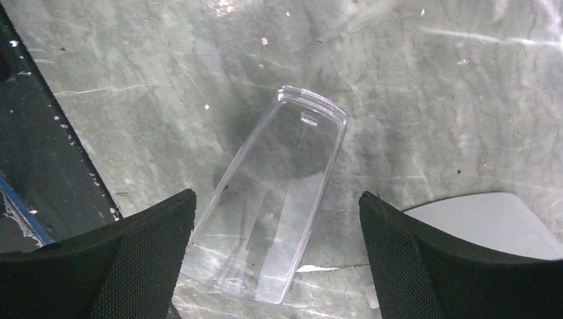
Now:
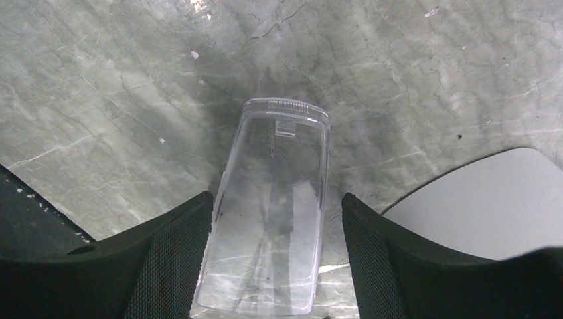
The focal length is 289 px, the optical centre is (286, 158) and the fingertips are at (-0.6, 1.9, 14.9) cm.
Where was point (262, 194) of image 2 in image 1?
[277, 179]
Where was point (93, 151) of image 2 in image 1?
[140, 99]
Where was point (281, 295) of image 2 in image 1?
[259, 285]
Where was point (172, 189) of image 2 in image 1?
[197, 154]
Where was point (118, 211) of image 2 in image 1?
[139, 162]
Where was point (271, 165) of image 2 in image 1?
[295, 155]
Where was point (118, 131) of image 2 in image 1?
[171, 88]
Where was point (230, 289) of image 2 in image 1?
[214, 267]
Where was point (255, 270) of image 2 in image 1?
[244, 254]
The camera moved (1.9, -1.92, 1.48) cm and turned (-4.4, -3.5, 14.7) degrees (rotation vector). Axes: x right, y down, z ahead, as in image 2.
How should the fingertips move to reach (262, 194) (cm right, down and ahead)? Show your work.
In image 1: (277, 179)
Lens distortion: small
With the camera's turn undone = (277, 179) rotated by (4.4, 3.5, -14.7) degrees = (297, 156)
Shift in y = 156 - 194 = -38 px
Pixels from centre = 156 - 158 = -2 px
Depth = (focal length * move down - pixels from centre * move ahead) / shift = (289 * (-1.92) - (-2) * 1.48) / (-38) = (-554.88 - (-2.96)) / (-38) = -551.92 / (-38) = 14.5 cm
Right of the camera = (x - centre x) * depth / focal length = (262 - 286) * 14.5 / 289 = -1.2 cm
Down from the camera = (y - centre y) * depth / focal length = (194 - 158) * 14.5 / 289 = 1.8 cm
Offset = (right, down, depth) - fingertips = (-1.2, 1.8, 14.5) - (-0.6, 1.9, 14.9) = (-0.6, -0.1, -0.4) cm
Would closing now pinch that exact spot? yes
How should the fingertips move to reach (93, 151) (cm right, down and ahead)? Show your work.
In image 1: (140, 99)
Lens distortion: small
With the camera's turn undone = (140, 99) rotated by (4.4, 3.5, -14.7) degrees = (147, 114)
Shift in x = 147 - 93 = 54 px
Pixels from centre = 147 - 286 = -139 px
Depth = (focal length * move right - pixels from centre * move ahead) / shift = (289 * 1.9 - (-139) * 1.48) / 54 = (549.1 - (-205.72)) / 54 = 754.82 / 54 = 14.0 cm
Right of the camera ~ -9.5 cm
Down from the camera ~ -0.3 cm
Offset = (right, down, depth) - fingertips = (-9.5, -0.3, 14.0) - (-0.6, 1.9, 14.9) = (-8.9, -2.2, -0.9) cm
Would closing now pinch that exact spot? no
